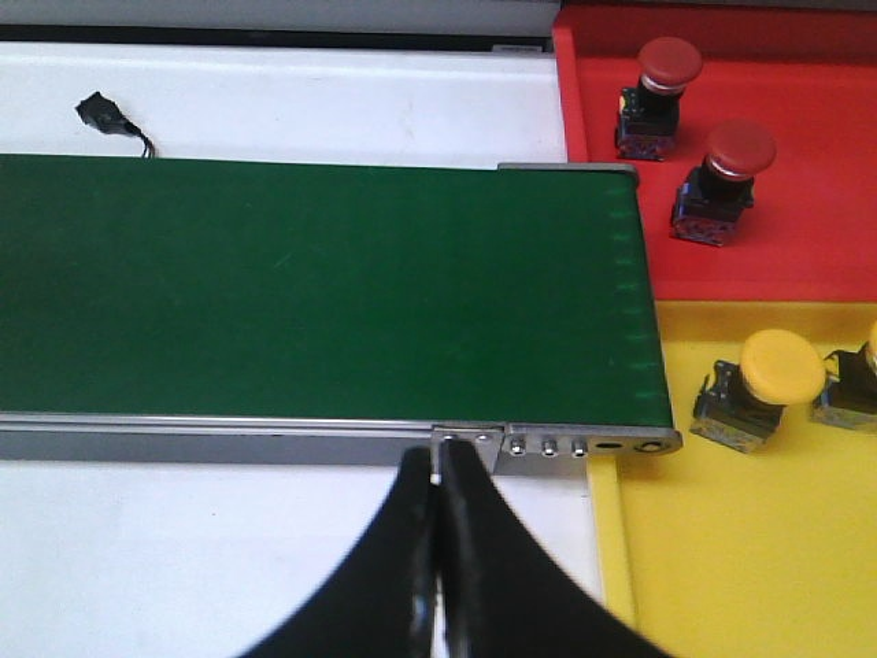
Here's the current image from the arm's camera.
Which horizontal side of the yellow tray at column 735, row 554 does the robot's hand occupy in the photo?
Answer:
Left
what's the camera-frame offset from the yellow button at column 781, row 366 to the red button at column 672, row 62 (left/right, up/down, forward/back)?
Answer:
Left: 1.6 cm, up: 17.3 cm, forward: 9.8 cm
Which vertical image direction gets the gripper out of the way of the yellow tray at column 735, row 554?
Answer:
Up
